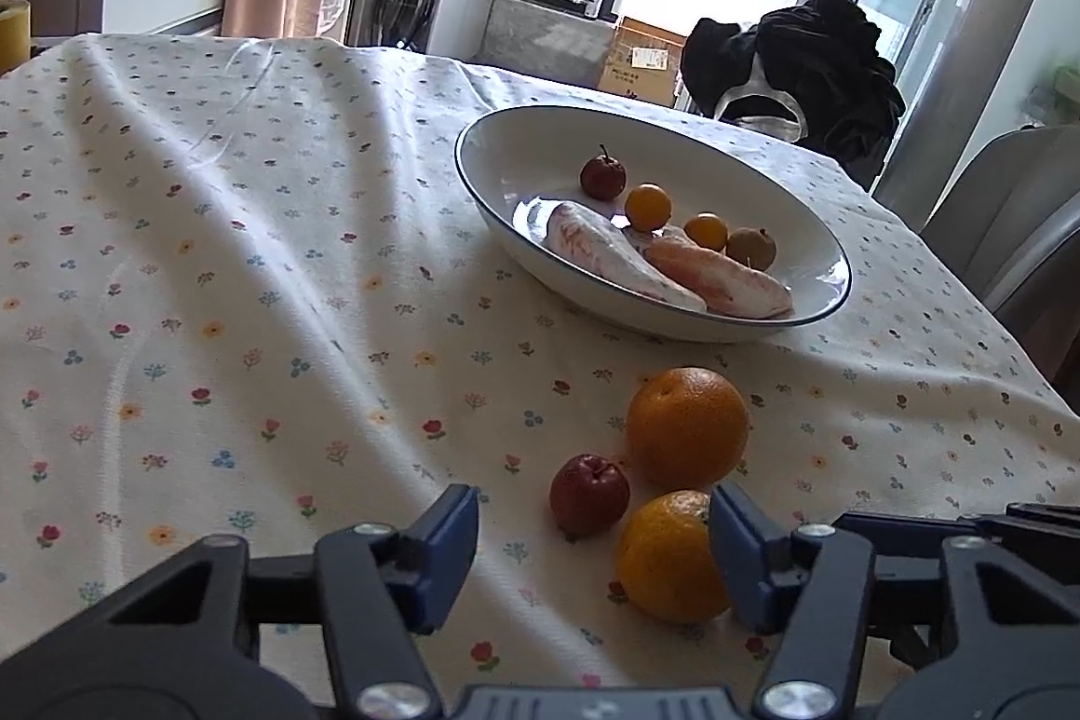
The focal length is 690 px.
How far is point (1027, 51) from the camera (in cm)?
109.0
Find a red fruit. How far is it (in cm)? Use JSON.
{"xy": [591, 493], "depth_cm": 19.8}
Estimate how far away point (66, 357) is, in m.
0.185
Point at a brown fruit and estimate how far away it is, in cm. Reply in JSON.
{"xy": [751, 245], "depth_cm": 34.8}
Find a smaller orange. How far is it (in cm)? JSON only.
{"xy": [668, 573], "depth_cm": 17.4}
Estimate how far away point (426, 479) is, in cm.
19.1
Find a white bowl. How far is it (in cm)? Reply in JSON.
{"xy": [519, 160], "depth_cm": 35.6}
